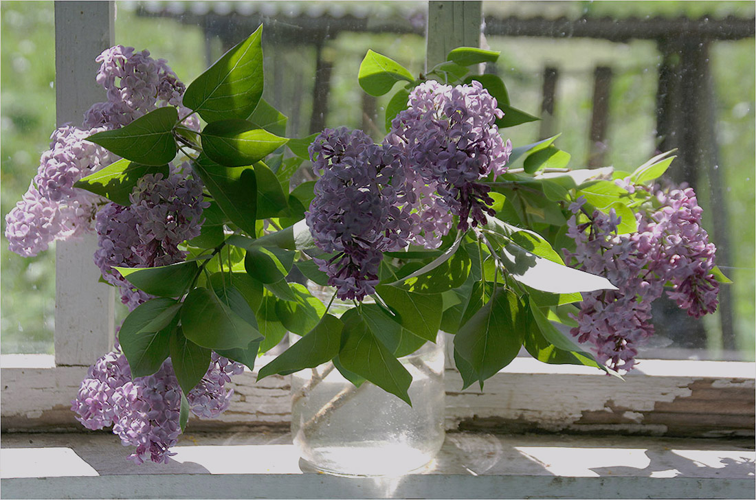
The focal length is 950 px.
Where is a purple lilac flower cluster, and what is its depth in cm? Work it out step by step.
Location: (87, 157)
Endpoints: (16, 252), (161, 59)
Size in the image = sqrt((161 - 16)^2 + (252 - 59)^2) = 241 px
Physical size ≈ 16.6 cm
Depth = focal length * physical size / size in the image = 950 * 16.6 / 241 = 65.4 cm
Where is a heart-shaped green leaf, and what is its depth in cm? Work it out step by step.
Location: (229, 83)
Endpoints: (201, 115), (262, 25)
Size in the image = sqrt((262 - 201)^2 + (115 - 25)^2) = 109 px
Physical size ≈ 7.0 cm
Depth = focal length * physical size / size in the image = 950 * 7.0 / 109 = 61.0 cm
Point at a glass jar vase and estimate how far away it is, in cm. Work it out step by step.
Location: (370, 419)
Endpoints: (293, 433), (444, 404)
Size in the image = sqrt((444 - 293)^2 + (433 - 404)^2) = 154 px
Physical size ≈ 12.7 cm
Depth = focal length * physical size / size in the image = 950 * 12.7 / 154 = 78.3 cm
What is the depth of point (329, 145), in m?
0.574
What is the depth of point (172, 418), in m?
0.615
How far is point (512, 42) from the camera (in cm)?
89.9
